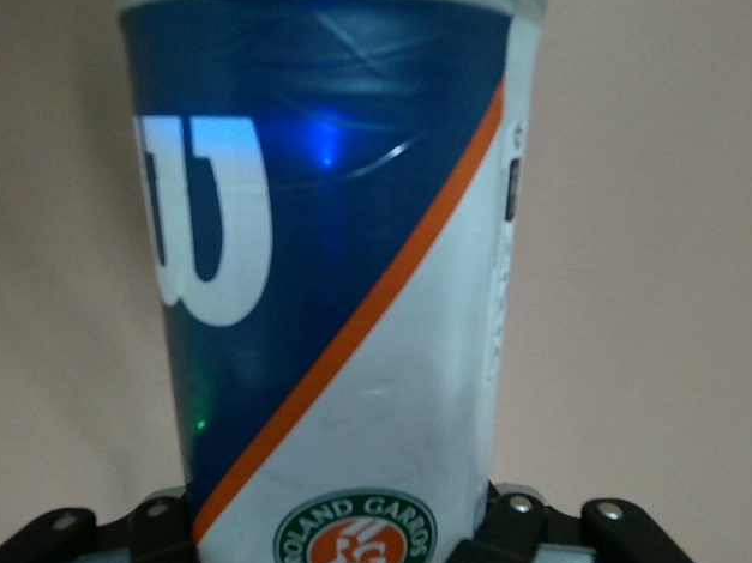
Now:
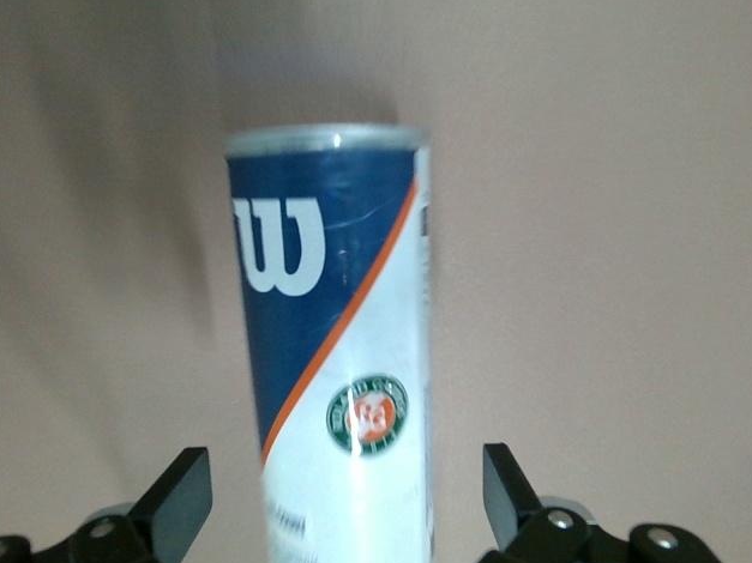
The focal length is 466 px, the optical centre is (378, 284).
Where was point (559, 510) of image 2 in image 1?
on the gripper
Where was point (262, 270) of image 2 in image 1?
moved
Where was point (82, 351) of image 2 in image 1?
[96, 305]
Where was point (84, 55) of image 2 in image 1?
out of view
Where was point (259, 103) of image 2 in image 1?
hidden
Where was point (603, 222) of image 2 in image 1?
[697, 254]
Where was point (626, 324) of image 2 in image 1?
[694, 368]
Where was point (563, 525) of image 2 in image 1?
on the gripper
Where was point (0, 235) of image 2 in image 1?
[23, 159]
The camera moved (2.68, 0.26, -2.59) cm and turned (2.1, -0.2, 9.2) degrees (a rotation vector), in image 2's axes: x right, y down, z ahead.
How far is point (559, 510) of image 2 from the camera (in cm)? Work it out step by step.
Same point in image 1: it moves with the camera, so can't triangulate
Depth by eye ≈ 10.7 cm
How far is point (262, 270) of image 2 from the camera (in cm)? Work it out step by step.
Same point in image 1: it moved, so can't triangulate
Depth by eye ≈ 14.5 cm
